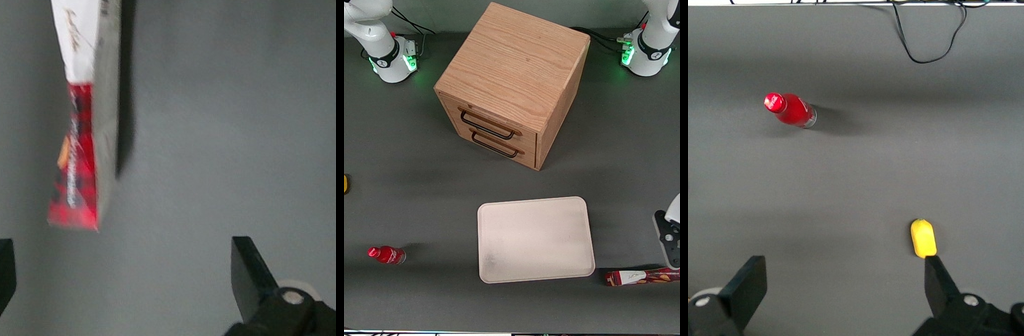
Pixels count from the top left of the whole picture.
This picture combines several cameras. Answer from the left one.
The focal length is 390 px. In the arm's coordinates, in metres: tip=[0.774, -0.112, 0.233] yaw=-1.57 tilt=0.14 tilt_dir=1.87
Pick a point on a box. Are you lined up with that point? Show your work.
Box: pixel (81, 89)
Where the gripper would land: (164, 125)
Error right in the picture ≈ -0.050 m
Error up in the picture ≈ 0.049 m
Picture right, in the arm's axes = (cos(yaw), sin(yaw)) = (cos(-1.57), sin(-1.57)) = (0.001, -1.000)
Picture up, in the arm's axes = (-sin(yaw), cos(yaw)) = (1.000, 0.001)
Move = error right · picture right + error up · picture up = -0.050 · (0.001, -1.000) + 0.049 · (1.000, 0.001) = (0.049, 0.050) m
New position = tip + move = (0.774, -0.112) + (0.049, 0.050) = (0.823, -0.062) m
Distance to move = √(0.049² + 0.050²) = 0.070 m
Lined up (within 0.02 m)? 0.070 ≥ 0.02, so no
